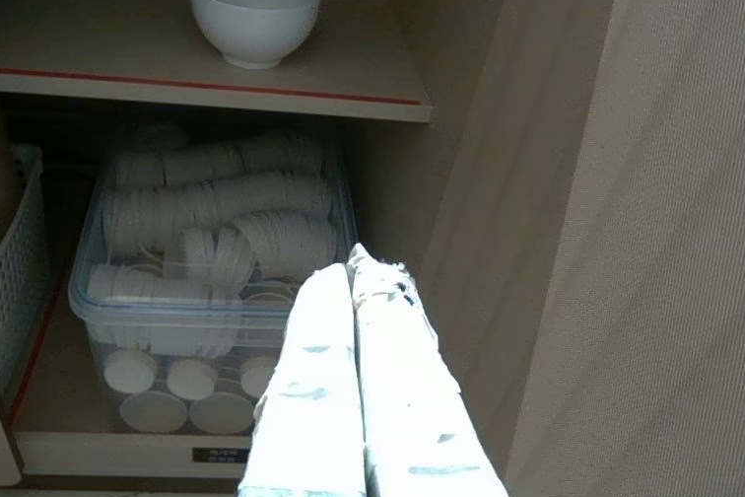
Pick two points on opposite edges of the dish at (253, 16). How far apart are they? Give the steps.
Real size ≈ 10.4 cm
Edge pixels: (194, 16), (317, 16)
Apparent size = 317 - 194 = 123 px
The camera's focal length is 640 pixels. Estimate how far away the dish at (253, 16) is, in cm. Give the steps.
Distance from the camera = focal length · real size / apparent size = 640 · 10.4 / 123 = 54.1 cm
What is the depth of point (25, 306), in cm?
82.0
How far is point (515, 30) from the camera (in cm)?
38.2
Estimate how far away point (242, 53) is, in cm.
55.1
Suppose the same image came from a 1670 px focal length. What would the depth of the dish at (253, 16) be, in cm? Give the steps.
Distance from the camera = focal length · real size / apparent size = 1670 · 10.4 / 123 = 141.2 cm
